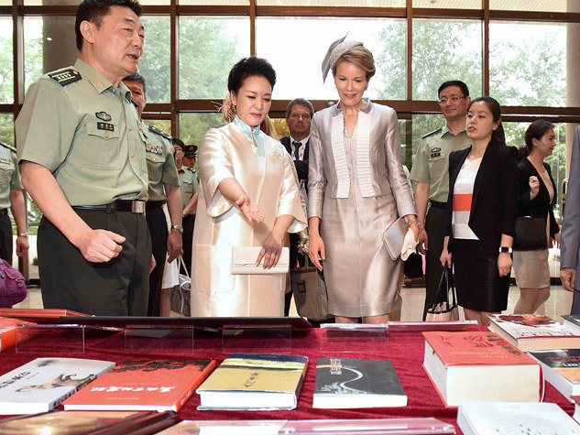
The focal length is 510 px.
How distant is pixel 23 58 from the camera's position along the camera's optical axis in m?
7.39

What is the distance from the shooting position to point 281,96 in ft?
22.8

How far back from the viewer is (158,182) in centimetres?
384

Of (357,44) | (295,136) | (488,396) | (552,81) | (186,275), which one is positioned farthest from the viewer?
(552,81)

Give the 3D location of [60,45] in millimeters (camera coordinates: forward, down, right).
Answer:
(7418, -2393, -3175)

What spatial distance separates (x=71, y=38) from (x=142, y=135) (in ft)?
19.7

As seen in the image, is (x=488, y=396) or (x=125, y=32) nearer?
(x=488, y=396)

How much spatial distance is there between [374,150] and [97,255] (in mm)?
1431

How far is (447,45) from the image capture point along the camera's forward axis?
272 inches

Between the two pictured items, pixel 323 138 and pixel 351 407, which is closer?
pixel 351 407

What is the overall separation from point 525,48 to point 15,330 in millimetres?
7368

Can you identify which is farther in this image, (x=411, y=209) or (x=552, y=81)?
(x=552, y=81)

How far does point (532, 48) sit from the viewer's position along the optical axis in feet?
22.7

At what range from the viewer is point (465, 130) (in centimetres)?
413

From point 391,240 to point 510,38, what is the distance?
19.0ft

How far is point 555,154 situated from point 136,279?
22.3 ft

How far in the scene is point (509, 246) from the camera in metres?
2.68

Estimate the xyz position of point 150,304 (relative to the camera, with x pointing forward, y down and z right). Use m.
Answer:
(3.78, 0.63, -1.00)

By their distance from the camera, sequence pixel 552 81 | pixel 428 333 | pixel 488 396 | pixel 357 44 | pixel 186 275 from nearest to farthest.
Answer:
pixel 488 396, pixel 428 333, pixel 357 44, pixel 186 275, pixel 552 81

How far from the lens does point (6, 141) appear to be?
744cm

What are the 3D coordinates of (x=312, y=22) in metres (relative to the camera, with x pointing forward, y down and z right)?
(7.04, -2.68, 0.33)

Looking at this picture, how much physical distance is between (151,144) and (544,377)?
310 centimetres

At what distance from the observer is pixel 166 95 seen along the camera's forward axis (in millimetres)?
7053
